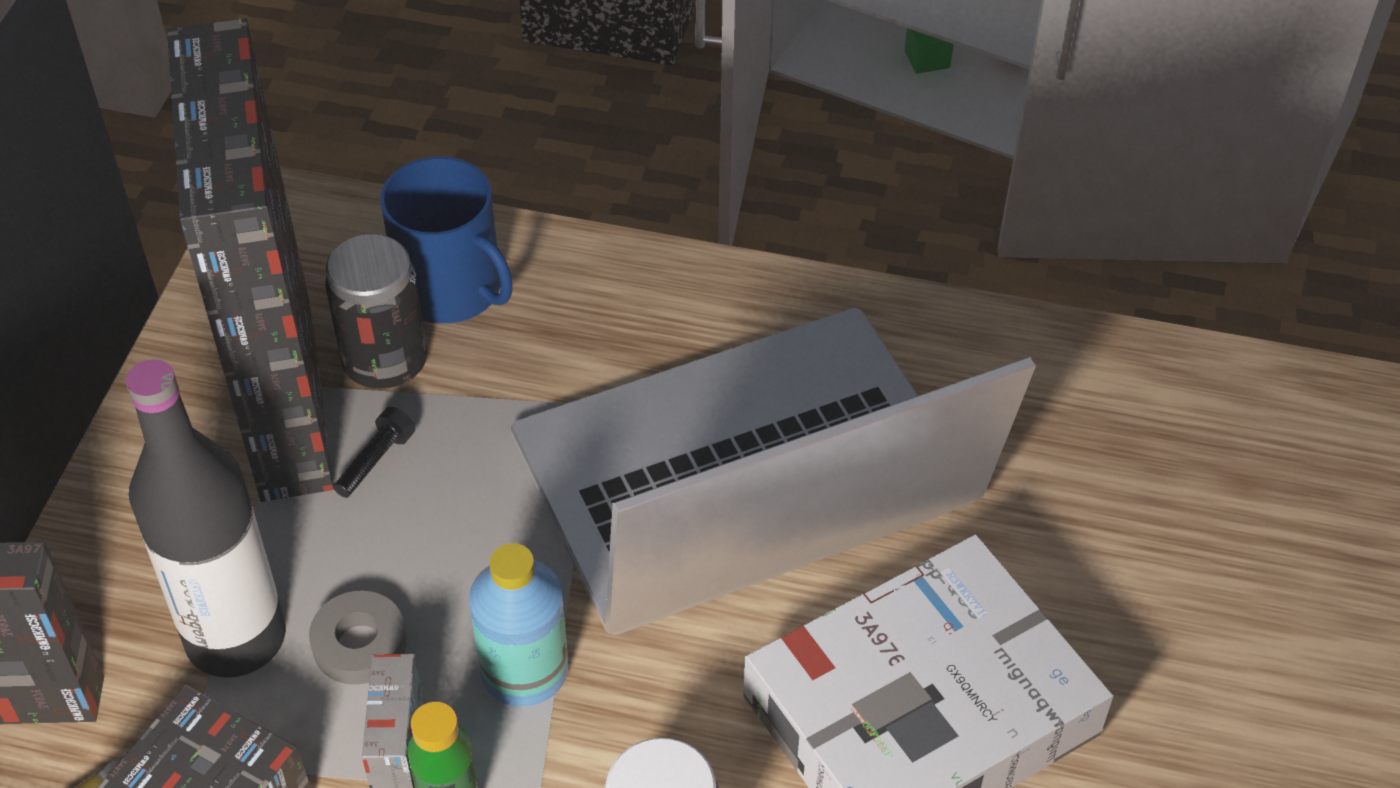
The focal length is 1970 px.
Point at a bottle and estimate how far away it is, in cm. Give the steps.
Location: (440, 749)
Opposite edges: (408, 753), (469, 742)
Apparent size = √((469 - 408)² + (753 - 742)²) = 62 px
Actual size ≈ 4.1 cm
Depth = focal length × actual size / apparent size = 1970 × 4.1 / 62 = 130.3 cm
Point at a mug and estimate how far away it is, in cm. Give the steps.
Location: (453, 257)
Opposite edges: (426, 158), (463, 320)
Apparent size = √((463 - 426)² + (320 - 158)²) = 166 px
Actual size ≈ 13.9 cm
Depth = focal length × actual size / apparent size = 1970 × 13.9 / 166 = 165.0 cm
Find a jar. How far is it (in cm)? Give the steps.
Location: (376, 311)
Opposite edges: (362, 235), (388, 387)
Apparent size = √((388 - 362)² + (387 - 235)²) = 154 px
Actual size ≈ 13.0 cm
Depth = focal length × actual size / apparent size = 1970 × 13.0 / 154 = 166.3 cm
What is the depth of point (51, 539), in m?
1.530
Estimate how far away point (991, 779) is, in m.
1.365
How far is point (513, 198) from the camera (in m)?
2.652
